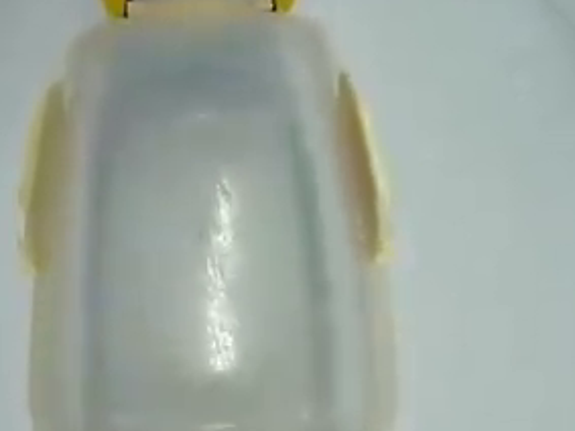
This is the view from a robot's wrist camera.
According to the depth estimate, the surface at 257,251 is 19.2 cm from the camera.
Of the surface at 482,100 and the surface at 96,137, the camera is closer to the surface at 96,137.
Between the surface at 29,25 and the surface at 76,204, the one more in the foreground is the surface at 76,204.
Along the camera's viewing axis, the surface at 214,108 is 21.8 cm out.
